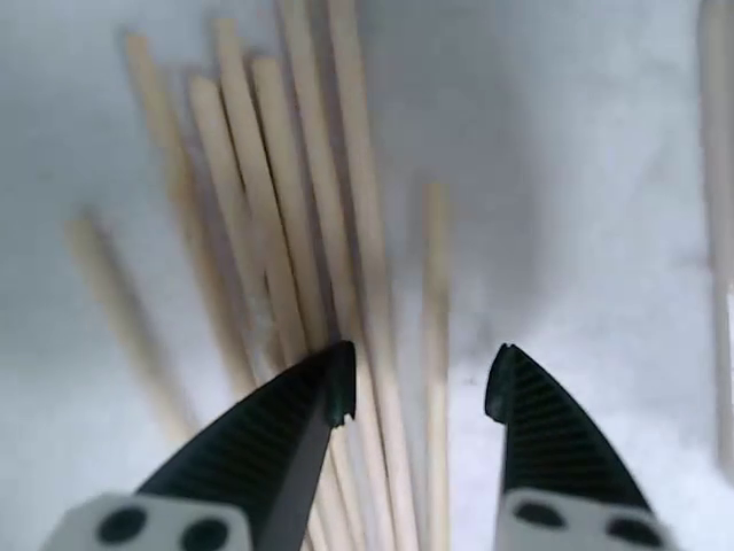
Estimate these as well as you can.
- So which is further, pixel (477, 324) or pixel (287, 390)?
= pixel (477, 324)
- What depth would a depth sensor at the camera report for the loose chopsticks at pixel (299, 230), in centimetres? Number only.
= 12.2
- Tell me the distance between the camera and pixel (54, 24). Give it in centimetres. Number only.
= 10.5
- What distance is there between pixel (276, 202) and the loose chopsticks at pixel (299, 230), in centimetres? Number only.
= 0.8
- Q: distance between pixel (682, 122) and pixel (477, 324), in centimetres? Number only.
= 6.8
- What's the range from the camera to pixel (346, 344), in centimetres? Number only.
= 13.0
- What is the distance between the camera and pixel (276, 202), in centimetres? Number only.
= 12.1
- What's the z-distance of pixel (682, 122) from the camera, in centimetres? Number only.
= 12.2
